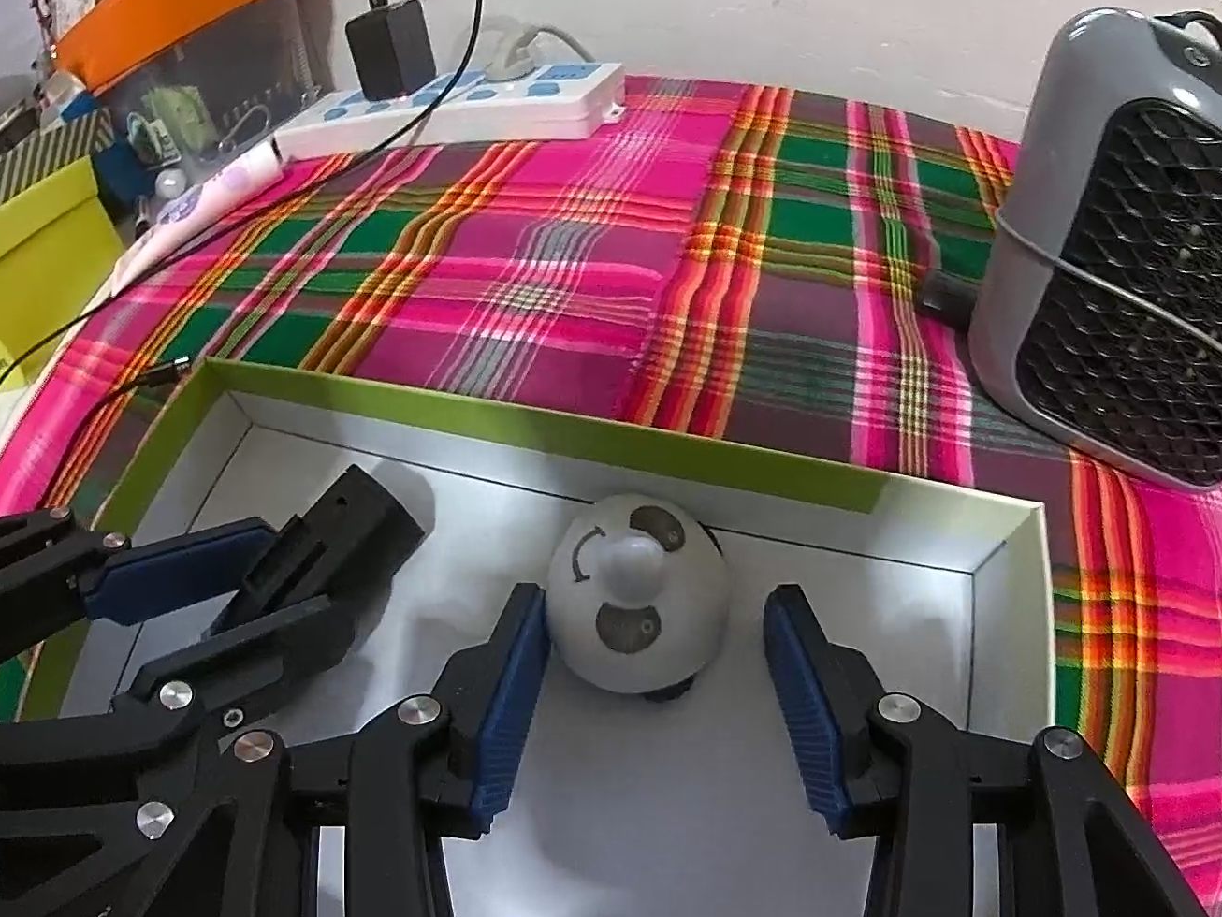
- the white round gadget near (637, 580) width (real): 0.039m
